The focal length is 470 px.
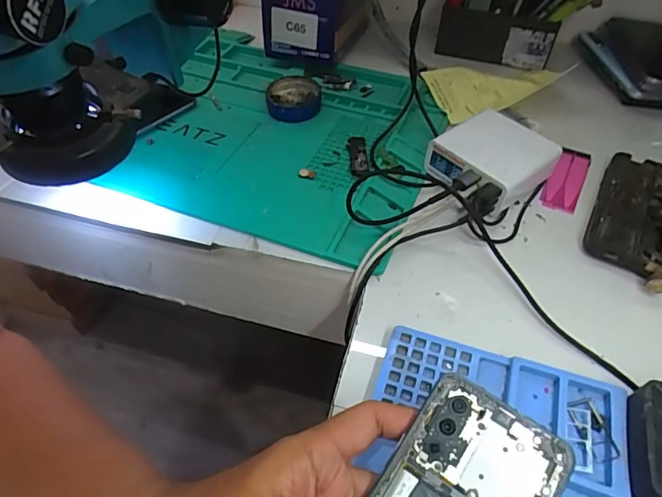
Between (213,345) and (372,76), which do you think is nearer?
(372,76)

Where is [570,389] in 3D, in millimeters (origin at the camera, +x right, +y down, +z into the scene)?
(156, 92, 315)

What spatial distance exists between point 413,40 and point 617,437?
1.157 feet

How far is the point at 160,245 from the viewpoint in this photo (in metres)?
0.433

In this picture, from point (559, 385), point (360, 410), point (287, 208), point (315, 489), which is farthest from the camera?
point (287, 208)

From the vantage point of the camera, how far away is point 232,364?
3.785 feet

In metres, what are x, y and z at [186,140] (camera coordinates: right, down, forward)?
(-0.159, -0.118, 0.513)

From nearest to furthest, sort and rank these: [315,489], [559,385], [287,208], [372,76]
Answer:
[315,489]
[559,385]
[287,208]
[372,76]

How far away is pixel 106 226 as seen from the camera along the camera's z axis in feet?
1.437

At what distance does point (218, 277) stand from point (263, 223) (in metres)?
0.071

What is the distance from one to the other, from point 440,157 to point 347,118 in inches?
5.41

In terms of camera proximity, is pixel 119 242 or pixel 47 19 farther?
pixel 119 242

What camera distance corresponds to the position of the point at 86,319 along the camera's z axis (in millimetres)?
1233

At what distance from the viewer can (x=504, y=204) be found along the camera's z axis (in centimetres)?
44.3

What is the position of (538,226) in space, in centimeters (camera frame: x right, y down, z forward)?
(18.7, -2.0, 43.6)

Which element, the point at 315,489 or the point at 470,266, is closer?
the point at 315,489

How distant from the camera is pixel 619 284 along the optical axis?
15.50 inches

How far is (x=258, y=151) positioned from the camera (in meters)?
0.500

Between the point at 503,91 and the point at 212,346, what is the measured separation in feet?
2.939

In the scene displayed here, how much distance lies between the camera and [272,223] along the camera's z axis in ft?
1.383

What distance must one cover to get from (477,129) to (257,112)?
246mm

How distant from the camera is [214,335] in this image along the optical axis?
3.858 ft

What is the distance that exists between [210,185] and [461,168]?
0.778ft
